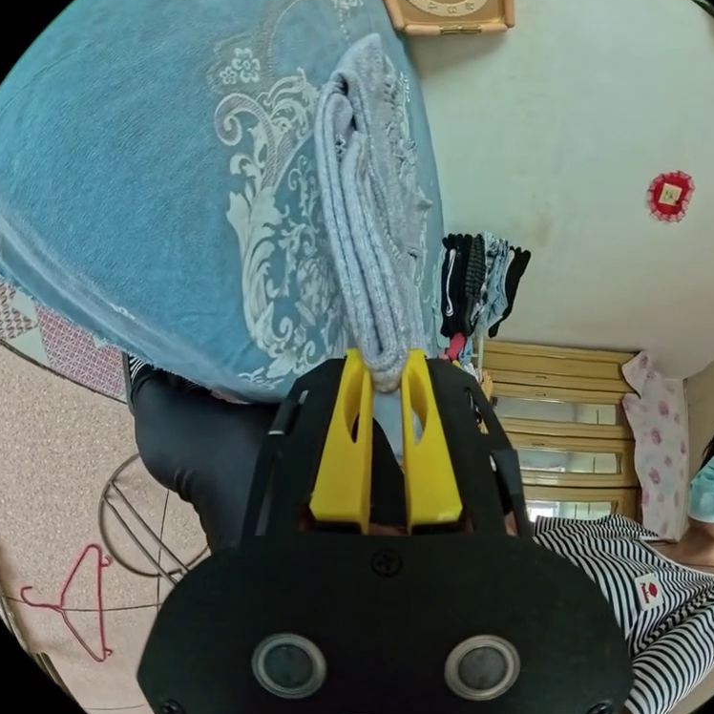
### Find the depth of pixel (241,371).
30.8 centimetres

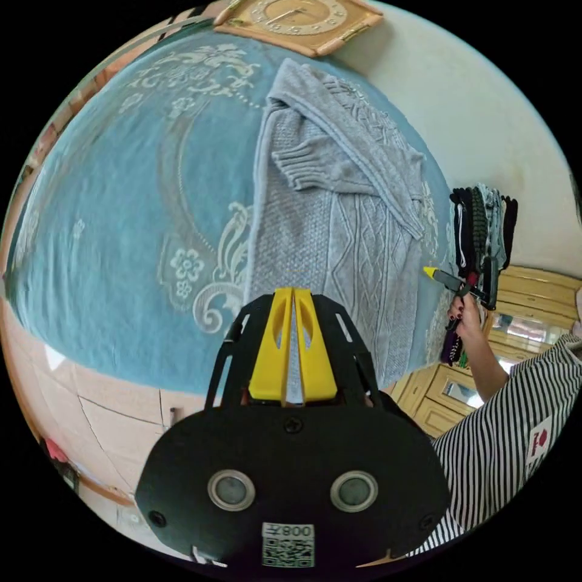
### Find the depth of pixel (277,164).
24.2 centimetres

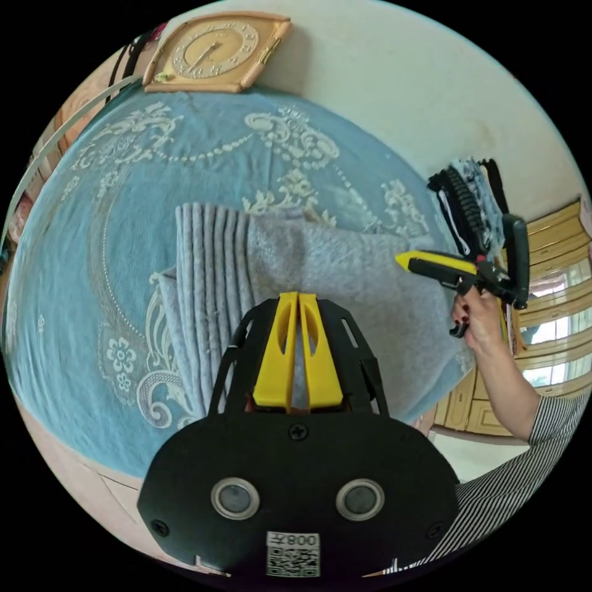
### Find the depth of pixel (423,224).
55.0 centimetres

